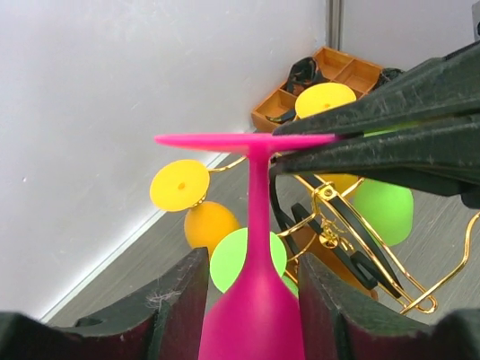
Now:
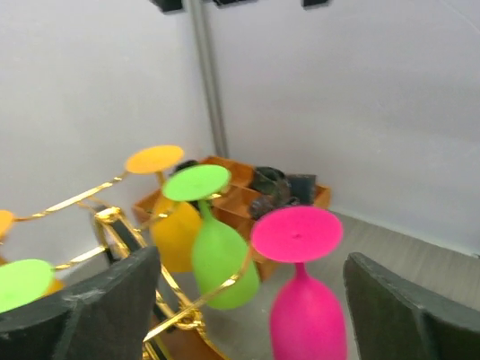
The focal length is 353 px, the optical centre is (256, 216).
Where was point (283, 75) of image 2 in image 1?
out of view
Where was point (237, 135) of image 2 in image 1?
[358, 23]
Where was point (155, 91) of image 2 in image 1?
out of view
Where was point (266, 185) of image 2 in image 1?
hidden
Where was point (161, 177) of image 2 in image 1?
hidden
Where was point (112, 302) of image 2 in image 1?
on the gripper
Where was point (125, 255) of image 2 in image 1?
[353, 237]
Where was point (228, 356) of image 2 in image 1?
hidden
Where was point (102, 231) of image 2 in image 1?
[317, 203]
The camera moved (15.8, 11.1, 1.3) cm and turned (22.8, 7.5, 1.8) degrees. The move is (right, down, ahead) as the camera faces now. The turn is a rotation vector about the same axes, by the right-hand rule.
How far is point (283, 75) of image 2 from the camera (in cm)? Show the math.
Match in image 1: out of view, so can't triangulate
Depth by eye ~ 72.9 cm
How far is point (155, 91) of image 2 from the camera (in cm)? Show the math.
Match in image 1: out of view, so can't triangulate
Depth by eye ~ 74.8 cm
